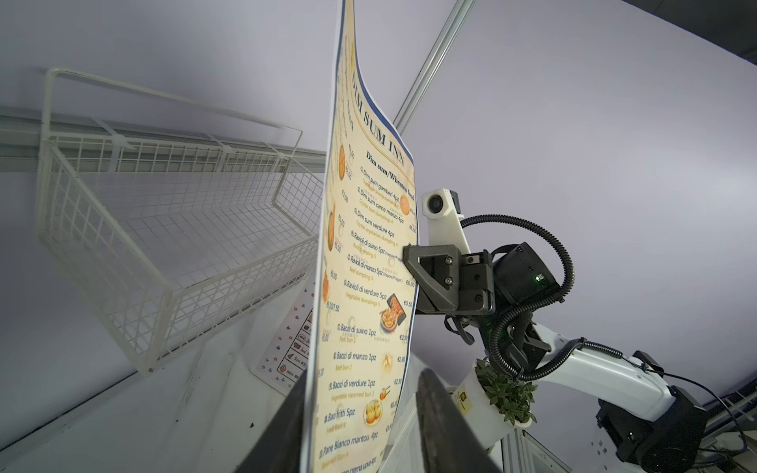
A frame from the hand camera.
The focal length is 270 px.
How far must the end effector move forward until its tips are level with the curled menu? I'd say 95 mm.
How far do the fingertips need to slide left or right to match up with the curled menu? Close to 7 mm left.
